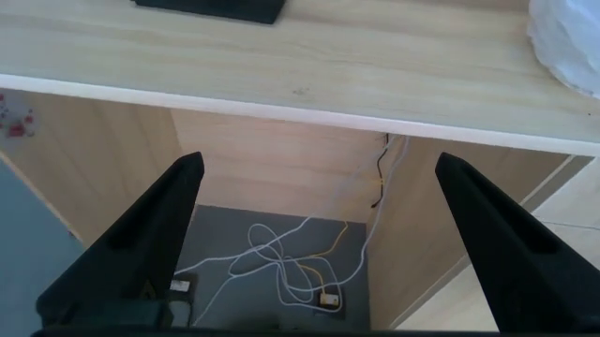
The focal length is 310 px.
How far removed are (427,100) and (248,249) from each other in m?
1.01

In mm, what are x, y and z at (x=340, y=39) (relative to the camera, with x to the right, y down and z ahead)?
(50, -196, 444)

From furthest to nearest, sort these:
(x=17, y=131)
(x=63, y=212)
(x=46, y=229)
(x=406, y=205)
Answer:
(x=46, y=229), (x=406, y=205), (x=63, y=212), (x=17, y=131)

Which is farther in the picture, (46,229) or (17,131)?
(46,229)

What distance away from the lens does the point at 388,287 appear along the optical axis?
3.166 feet

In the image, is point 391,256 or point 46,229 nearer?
point 391,256

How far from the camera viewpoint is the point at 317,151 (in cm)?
101.6

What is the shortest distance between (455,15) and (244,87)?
0.42 metres

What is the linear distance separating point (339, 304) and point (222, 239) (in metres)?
0.52

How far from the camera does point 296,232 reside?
4.164ft

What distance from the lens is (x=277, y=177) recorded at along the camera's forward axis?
1129mm

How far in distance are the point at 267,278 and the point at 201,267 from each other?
259 millimetres

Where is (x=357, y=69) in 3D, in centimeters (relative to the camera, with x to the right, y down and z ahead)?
(6.6, -13.6, 39.5)

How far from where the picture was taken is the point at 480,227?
103 millimetres

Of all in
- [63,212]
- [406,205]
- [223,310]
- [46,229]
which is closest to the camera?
[63,212]

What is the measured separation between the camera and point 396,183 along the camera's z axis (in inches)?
38.63

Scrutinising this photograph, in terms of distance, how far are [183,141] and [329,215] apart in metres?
0.64

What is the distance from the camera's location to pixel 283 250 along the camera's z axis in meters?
1.23

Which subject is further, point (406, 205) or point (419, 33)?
point (406, 205)

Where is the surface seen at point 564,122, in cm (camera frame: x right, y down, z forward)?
(30.0, -6.3, 36.1)

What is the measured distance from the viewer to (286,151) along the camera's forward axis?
3.365ft

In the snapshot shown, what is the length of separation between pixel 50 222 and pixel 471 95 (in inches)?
61.27

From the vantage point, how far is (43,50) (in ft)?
1.20
